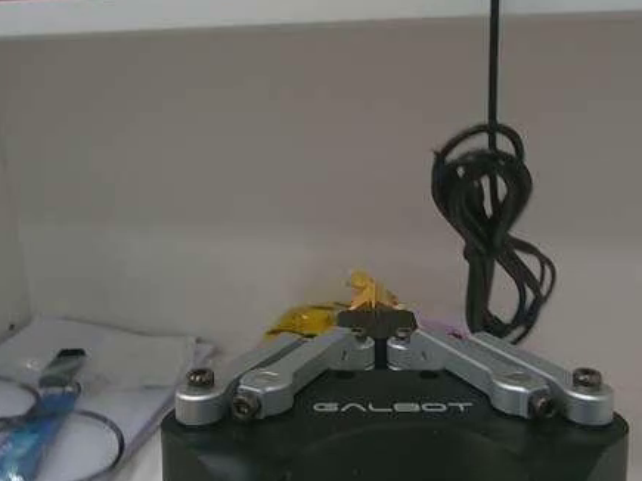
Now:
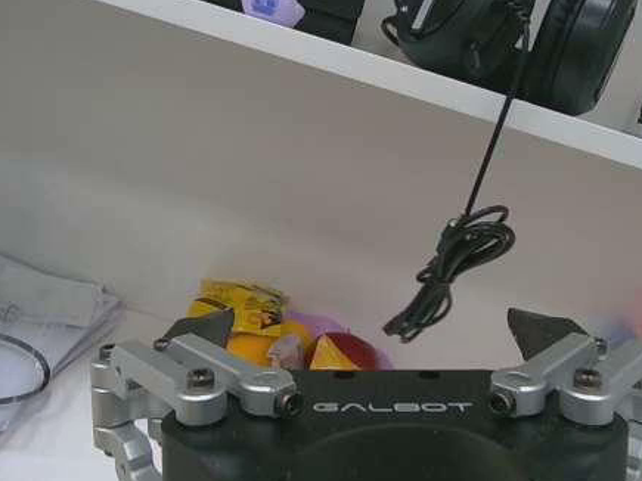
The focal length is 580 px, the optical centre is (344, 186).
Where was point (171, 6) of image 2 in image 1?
[67, 14]
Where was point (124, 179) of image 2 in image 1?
[184, 221]
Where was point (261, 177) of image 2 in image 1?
[316, 181]
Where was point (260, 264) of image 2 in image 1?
[344, 278]
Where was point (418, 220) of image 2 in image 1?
hidden
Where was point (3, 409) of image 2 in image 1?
out of view
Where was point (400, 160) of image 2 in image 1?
[464, 116]
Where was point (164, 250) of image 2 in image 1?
[243, 285]
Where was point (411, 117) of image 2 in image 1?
[461, 62]
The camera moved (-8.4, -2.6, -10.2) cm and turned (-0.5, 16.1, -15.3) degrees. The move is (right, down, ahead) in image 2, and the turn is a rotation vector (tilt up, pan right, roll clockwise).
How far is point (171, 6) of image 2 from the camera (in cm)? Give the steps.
Same point in image 1: (67, 14)
Lens distortion: small
Corrected for the turn = (67, 14) rotated by (0.5, -16.1, 15.3) degrees = (-97, -129)
Disparity in x = -97 - 171 = -268 px
Pixels from centre = -97 - 344 = -441 px
Depth = (focal length * move right - pixels from centre * move ahead) / disparity = (580 * (-8.4) - (-441) * (-10.2)) / (-268) = (-4872 - 4498.2) / (-268) = -9370.2 / (-268) = 35.0 cm
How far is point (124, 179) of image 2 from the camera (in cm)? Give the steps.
Same point in image 1: (184, 221)
Lens distortion: small
Corrected for the turn = (184, 221) rotated by (0.5, -16.1, 15.3) degrees = (-13, 147)
Disparity in x = -13 - 124 = -137 px
Pixels from centre = -13 - 344 = -357 px
Depth = (focal length * move right - pixels from centre * move ahead) / disparity = (580 * (-8.4) - (-357) * (-10.2)) / (-137) = (-4872 - 3641.4) / (-137) = -8513.4 / (-137) = 62.1 cm
